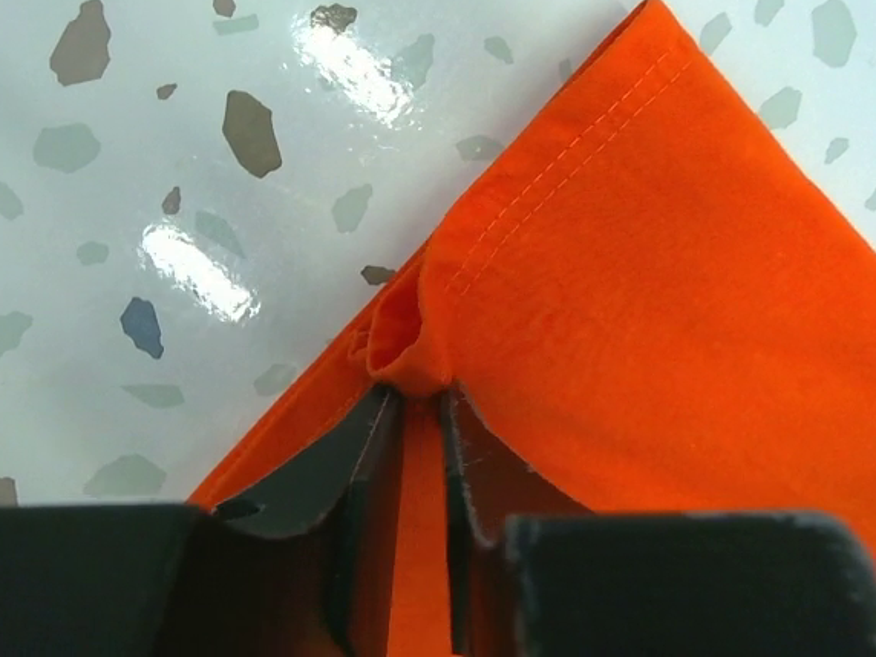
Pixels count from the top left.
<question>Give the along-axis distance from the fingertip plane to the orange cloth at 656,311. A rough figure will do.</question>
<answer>24 millimeters</answer>
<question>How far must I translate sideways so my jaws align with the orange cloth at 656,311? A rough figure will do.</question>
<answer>right 64 millimeters</answer>
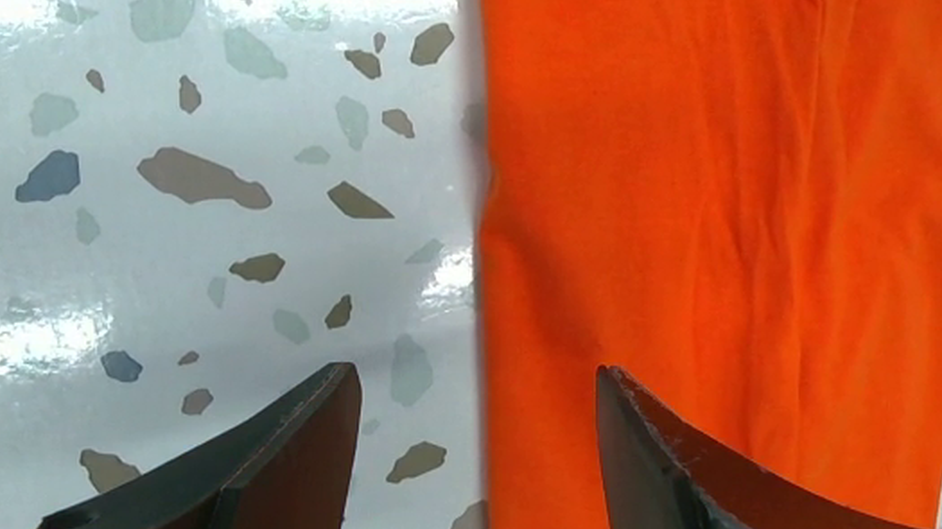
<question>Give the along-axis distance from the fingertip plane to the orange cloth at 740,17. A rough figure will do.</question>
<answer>118 millimeters</answer>
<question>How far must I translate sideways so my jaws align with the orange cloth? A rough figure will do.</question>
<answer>right 78 millimeters</answer>
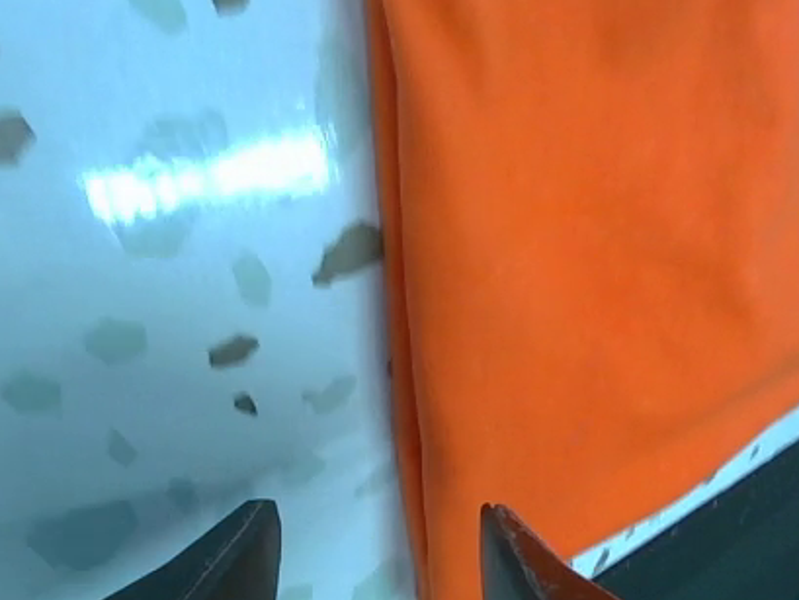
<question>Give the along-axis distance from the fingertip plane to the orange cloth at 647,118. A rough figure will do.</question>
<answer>79 millimeters</answer>
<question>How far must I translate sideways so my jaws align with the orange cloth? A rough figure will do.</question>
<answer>right 61 millimeters</answer>
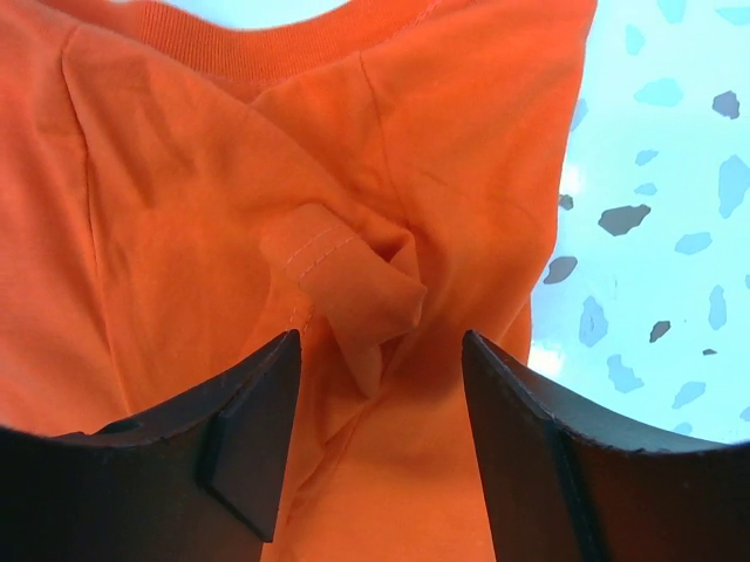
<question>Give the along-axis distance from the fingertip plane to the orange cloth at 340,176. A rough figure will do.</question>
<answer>45 millimeters</answer>
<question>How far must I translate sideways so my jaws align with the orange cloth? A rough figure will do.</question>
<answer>left 13 millimeters</answer>
